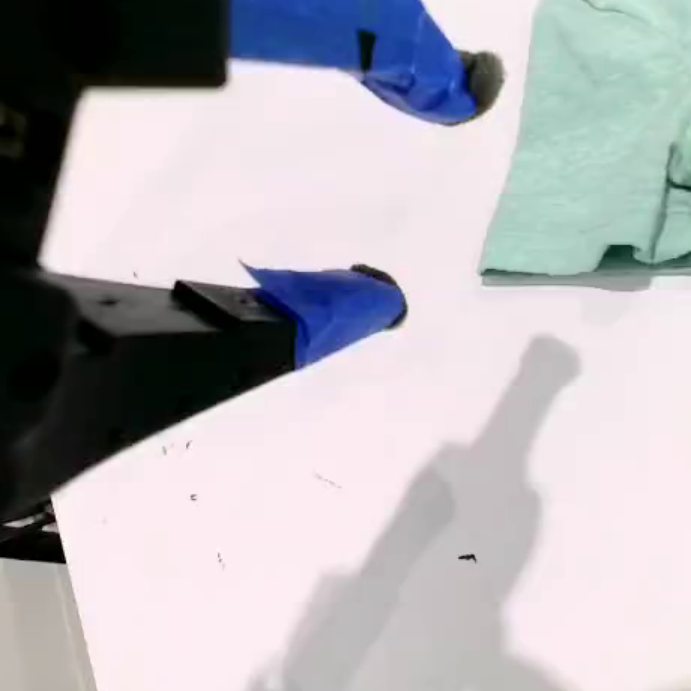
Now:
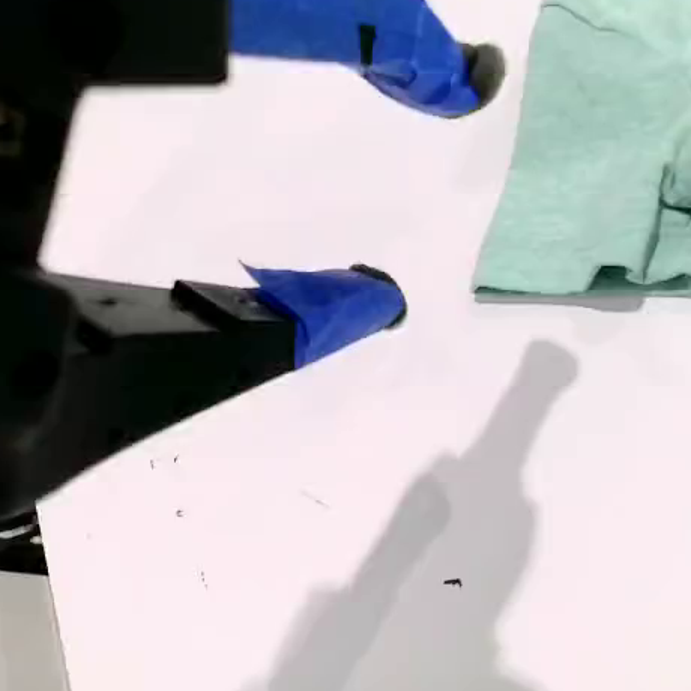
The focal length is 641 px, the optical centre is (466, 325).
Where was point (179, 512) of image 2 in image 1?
[193, 496]
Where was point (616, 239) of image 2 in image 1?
[623, 219]
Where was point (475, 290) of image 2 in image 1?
[482, 272]
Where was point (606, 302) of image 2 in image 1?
[614, 281]
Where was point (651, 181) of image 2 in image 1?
[657, 160]
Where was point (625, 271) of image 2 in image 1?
[633, 250]
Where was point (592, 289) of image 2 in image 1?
[600, 268]
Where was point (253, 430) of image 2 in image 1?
[263, 417]
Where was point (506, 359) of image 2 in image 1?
[514, 342]
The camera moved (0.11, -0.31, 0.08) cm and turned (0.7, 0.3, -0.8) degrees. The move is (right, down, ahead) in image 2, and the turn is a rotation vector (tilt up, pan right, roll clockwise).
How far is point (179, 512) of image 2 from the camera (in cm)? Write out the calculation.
Same point in image 1: (193, 496)
Lens distortion: too large to triangulate
Estimated depth: about 23.0 cm
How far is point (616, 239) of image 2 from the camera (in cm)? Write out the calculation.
Same point in image 1: (623, 219)
Lens distortion: too large to triangulate
Estimated depth: about 15.9 cm
